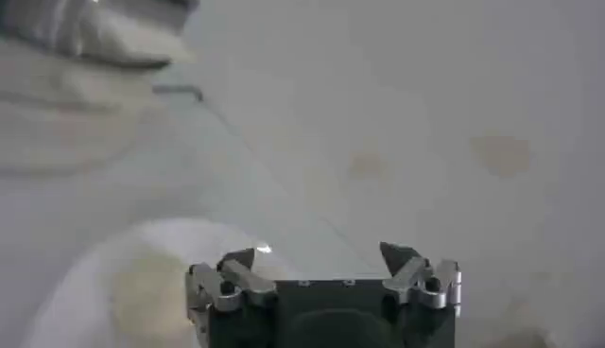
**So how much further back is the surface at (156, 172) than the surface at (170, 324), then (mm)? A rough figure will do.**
The surface at (156, 172) is more remote from the camera than the surface at (170, 324) by 144 mm.

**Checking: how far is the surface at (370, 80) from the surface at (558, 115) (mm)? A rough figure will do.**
Straight-line distance, the surface at (370, 80) to the surface at (558, 115): 285 mm.

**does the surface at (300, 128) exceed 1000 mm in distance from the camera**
no

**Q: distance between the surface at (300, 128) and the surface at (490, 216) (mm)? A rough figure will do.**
The vector from the surface at (300, 128) to the surface at (490, 216) has a length of 373 mm.

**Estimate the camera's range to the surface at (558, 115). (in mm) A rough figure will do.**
The depth of the surface at (558, 115) is 449 mm.

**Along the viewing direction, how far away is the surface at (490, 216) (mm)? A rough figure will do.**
From the look of it, the surface at (490, 216) is 517 mm from the camera.

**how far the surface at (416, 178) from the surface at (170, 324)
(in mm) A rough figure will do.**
The Euclidean distance from the surface at (416, 178) to the surface at (170, 324) measures 438 mm.

